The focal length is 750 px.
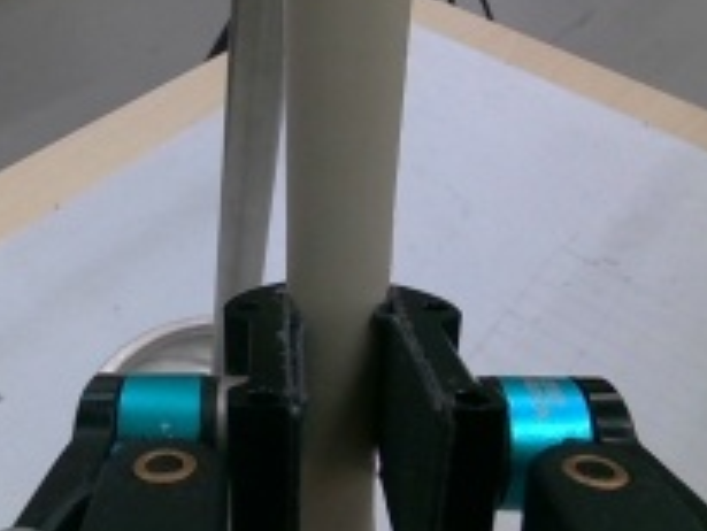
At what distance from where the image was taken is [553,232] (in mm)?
531

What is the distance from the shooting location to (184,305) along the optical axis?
1.394 feet

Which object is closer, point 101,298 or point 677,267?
point 101,298

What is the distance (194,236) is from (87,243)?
67 mm

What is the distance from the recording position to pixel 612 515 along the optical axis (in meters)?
0.064

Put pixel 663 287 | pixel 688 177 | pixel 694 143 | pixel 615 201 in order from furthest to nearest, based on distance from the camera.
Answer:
1. pixel 694 143
2. pixel 688 177
3. pixel 615 201
4. pixel 663 287

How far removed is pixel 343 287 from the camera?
0.288ft

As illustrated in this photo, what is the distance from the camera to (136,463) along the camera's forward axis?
0.068m

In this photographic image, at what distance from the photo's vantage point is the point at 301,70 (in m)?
0.088

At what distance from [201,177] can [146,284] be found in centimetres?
11.0

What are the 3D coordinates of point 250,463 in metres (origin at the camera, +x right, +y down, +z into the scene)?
(-0.011, 0.021, 0.076)

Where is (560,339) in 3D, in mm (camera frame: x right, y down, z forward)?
(120, 44, 457)

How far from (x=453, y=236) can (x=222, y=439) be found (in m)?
0.441

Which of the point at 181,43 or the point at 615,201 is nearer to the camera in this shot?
the point at 615,201

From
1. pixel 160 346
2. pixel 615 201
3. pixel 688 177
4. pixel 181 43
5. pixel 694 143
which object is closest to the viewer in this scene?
pixel 160 346

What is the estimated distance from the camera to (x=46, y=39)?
5.940 ft

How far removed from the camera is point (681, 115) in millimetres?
703

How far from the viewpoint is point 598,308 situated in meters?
0.483

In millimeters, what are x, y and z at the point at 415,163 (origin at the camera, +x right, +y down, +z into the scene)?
(43, -74, 563)

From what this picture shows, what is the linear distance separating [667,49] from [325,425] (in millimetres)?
2497

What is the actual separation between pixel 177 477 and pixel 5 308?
1.234 feet

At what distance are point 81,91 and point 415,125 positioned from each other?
4.271ft

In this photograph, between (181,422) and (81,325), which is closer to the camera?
(181,422)
